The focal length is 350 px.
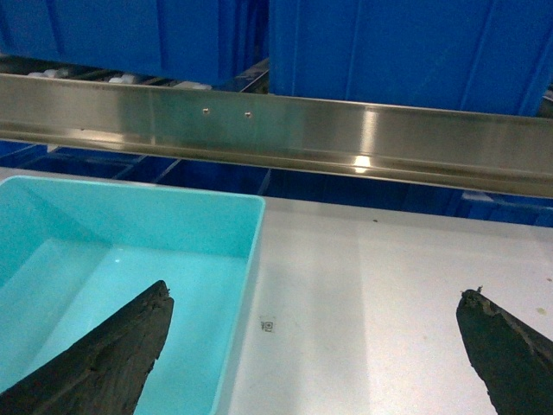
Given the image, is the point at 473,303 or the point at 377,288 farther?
the point at 377,288

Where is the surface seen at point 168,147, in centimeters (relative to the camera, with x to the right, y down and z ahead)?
(-16.3, -9.7, 49.5)

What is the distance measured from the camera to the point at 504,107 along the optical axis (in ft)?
1.343

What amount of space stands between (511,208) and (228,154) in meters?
0.860

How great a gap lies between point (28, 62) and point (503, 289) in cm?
87.4

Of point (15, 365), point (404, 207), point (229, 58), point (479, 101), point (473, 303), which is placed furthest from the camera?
point (404, 207)

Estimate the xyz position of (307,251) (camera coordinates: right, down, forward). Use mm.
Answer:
(33, 49, 470)

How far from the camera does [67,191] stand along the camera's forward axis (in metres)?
0.421

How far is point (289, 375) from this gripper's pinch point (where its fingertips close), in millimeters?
275

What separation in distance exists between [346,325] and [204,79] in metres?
0.459

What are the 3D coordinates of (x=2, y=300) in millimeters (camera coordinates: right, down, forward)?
(-325, 99, 399)

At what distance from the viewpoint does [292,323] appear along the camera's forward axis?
38.4 centimetres

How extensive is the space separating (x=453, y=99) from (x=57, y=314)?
52.3 cm

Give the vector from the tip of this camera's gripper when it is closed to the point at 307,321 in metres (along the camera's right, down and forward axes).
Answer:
(0.018, 0.096, 0.286)

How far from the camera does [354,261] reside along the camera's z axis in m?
0.460

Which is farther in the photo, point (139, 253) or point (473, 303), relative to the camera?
point (139, 253)

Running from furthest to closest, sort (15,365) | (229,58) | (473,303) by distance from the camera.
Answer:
(229,58) → (15,365) → (473,303)

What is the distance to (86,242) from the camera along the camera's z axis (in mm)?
470

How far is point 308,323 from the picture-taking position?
385mm

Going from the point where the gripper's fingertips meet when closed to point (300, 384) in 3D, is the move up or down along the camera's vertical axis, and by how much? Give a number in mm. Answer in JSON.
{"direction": "down", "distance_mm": 141}

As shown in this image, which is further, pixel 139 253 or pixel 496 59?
pixel 139 253

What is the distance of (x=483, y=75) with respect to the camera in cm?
39.3

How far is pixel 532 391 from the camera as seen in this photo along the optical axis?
7.4 centimetres

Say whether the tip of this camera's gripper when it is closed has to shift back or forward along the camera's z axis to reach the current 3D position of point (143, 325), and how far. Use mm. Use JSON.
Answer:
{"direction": "back", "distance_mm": 19}

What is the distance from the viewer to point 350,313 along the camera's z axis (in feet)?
1.307

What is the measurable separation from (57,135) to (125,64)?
0.180 metres

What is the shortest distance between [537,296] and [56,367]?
51.3 cm
